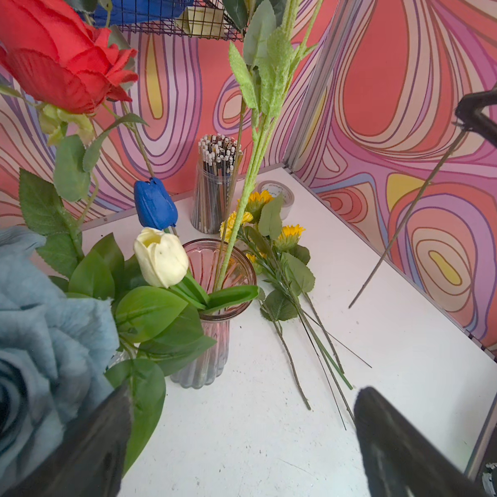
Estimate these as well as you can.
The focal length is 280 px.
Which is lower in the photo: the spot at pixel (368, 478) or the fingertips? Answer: The spot at pixel (368, 478)
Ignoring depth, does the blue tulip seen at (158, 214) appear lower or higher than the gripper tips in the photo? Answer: Higher
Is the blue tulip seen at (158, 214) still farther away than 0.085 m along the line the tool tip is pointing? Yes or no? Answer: Yes
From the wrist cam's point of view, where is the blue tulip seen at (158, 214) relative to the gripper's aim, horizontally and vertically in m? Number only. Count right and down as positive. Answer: -0.069, -0.005
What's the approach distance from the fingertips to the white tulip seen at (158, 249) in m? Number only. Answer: 0.098
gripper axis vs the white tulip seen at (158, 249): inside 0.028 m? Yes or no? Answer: No
